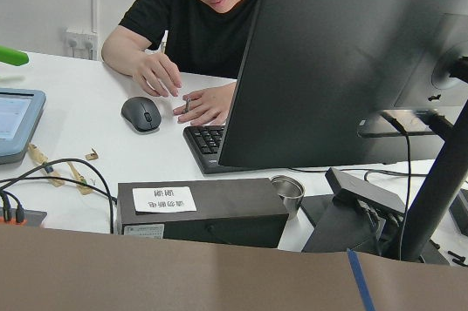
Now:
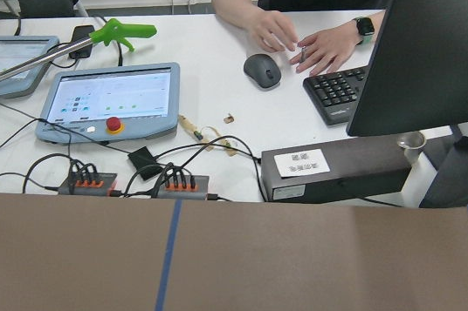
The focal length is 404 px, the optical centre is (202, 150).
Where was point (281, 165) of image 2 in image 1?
[139, 200]
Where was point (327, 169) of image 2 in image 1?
[194, 208]
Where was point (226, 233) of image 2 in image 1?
[37, 268]
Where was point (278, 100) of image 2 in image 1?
[154, 145]
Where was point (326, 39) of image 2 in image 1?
[211, 95]
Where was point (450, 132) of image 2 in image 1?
[328, 193]
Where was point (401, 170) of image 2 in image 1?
[277, 216]
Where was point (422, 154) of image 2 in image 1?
[300, 210]
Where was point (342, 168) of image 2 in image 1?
[211, 209]
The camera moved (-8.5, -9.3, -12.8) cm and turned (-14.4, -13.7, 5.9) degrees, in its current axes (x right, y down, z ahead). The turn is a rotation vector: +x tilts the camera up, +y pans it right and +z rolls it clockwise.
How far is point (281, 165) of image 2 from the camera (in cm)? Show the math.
In image 1: (139, 200)
Lens distortion: small
With the camera's turn undone = (139, 200) rotated by (14.4, 13.7, -5.9) degrees = (237, 99)
Parallax in y = 99 - 165 = -66 px
Pixels from centre = 99 - 150 = -51 px
Depth = (focal length * move down - pixels from centre * move ahead) / parallax = (404 * (-9.3) - (-51) * (-12.8)) / (-66) = (-3757.2 - 652.8) / (-66) = -4410 / (-66) = 66.8 cm
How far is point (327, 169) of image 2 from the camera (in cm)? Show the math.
In image 1: (194, 208)
Lens distortion: small
With the camera's turn undone = (194, 208) rotated by (14.4, 13.7, -5.9) degrees = (293, 101)
Parallax in y = 101 - 169 = -68 px
Pixels from centre = 101 - 150 = -49 px
Depth = (focal length * move down - pixels from centre * move ahead) / parallax = (404 * (-9.3) - (-49) * (-12.8)) / (-68) = (-3757.2 - 627.2) / (-68) = -4384.4 / (-68) = 64.5 cm
